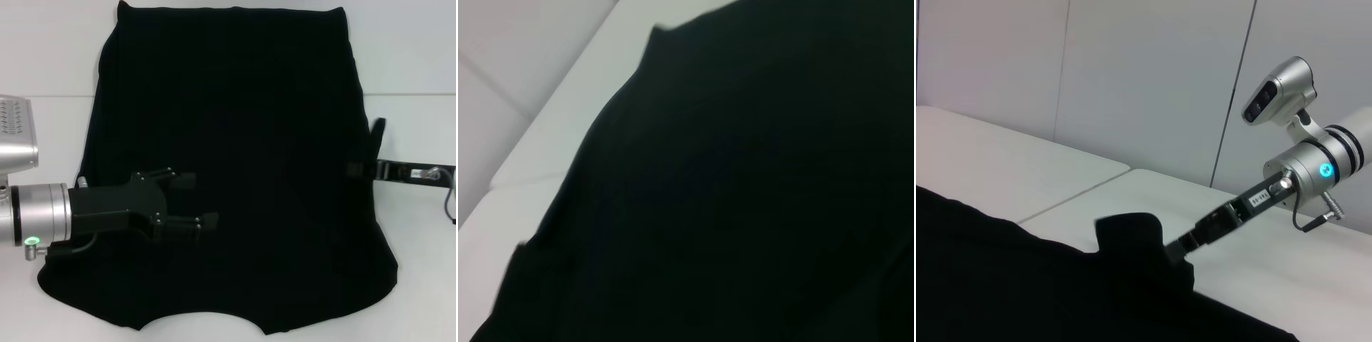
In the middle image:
[request] How much is the distance from the shirt at (744, 185) to the spot at (502, 118)? Reply in plain English.
[reply] Looks like 64.1cm.
[request] i need the depth for the shirt at (744, 185)
Reply in plain English.
[reply] Approximately 38.5cm.
[request] Is the spot at (622, 329) more than 83cm from where the picture was taken?
[reply] No
[request] camera to the spot at (672, 213) distance pls
Reply in plain English.
[reply] 42.0cm from the camera.
[request] Say whether the spot at (877, 229) is located less than 60cm from the camera that shot this.
[reply] Yes
[request] which is nearer, the spot at (702, 146) or the spot at (460, 219)
Reply in plain English.
[reply] I'd say the spot at (702, 146).
